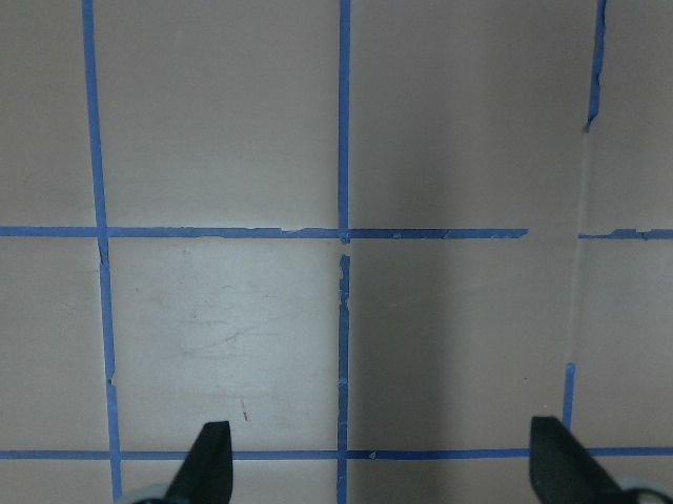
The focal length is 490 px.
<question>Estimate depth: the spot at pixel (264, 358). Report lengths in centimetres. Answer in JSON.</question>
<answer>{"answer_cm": 50.6}</answer>
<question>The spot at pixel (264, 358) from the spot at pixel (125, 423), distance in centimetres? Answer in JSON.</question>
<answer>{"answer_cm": 16.4}</answer>
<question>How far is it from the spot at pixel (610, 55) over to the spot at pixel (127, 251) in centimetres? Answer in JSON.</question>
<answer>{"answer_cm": 51.2}</answer>
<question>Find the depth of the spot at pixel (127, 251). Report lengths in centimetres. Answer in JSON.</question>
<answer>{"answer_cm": 48.6}</answer>
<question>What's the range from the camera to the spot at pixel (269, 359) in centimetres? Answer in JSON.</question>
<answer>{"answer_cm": 50.6}</answer>
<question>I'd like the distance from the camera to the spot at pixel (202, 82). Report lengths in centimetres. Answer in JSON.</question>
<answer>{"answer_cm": 46.4}</answer>
